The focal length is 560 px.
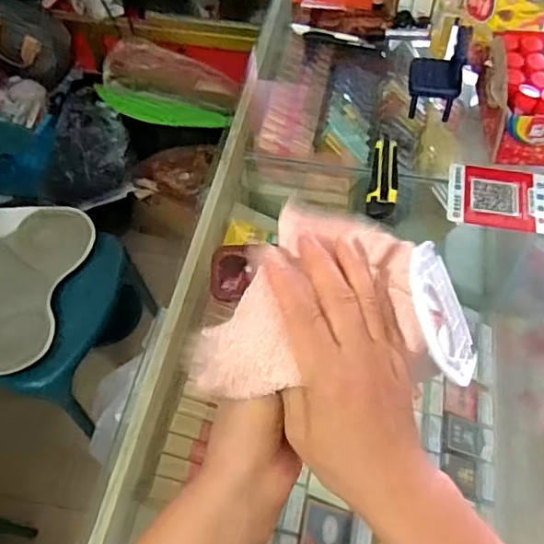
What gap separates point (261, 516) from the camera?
354 mm

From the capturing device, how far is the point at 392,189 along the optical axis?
779 mm

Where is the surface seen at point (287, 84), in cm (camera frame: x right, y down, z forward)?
(3.3, -33.4, 104.6)

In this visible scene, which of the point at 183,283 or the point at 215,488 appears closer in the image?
the point at 215,488

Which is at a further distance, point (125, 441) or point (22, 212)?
point (22, 212)

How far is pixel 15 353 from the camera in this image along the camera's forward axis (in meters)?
1.190

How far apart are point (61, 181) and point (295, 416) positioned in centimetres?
140.4

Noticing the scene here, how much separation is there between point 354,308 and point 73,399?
1025 mm

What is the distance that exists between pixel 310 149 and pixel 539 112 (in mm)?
373

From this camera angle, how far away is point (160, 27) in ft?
5.277

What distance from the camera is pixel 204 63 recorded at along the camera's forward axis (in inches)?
63.42

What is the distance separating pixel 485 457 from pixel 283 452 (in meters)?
0.600

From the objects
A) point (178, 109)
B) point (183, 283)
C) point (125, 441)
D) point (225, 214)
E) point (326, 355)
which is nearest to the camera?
point (326, 355)

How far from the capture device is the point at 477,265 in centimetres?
110.5

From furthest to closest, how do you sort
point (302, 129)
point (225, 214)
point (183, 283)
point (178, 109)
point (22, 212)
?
1. point (178, 109)
2. point (22, 212)
3. point (302, 129)
4. point (225, 214)
5. point (183, 283)

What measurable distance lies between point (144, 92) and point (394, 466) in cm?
143.2

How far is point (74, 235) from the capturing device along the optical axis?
1312 mm

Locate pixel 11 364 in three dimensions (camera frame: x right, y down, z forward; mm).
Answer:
(-521, 191, 1176)

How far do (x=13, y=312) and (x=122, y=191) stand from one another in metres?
0.554

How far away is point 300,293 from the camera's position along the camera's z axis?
35.1 centimetres

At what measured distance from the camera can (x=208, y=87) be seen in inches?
63.56

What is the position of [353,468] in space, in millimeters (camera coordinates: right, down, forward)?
(51, 121, 332)

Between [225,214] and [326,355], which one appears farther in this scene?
[225,214]
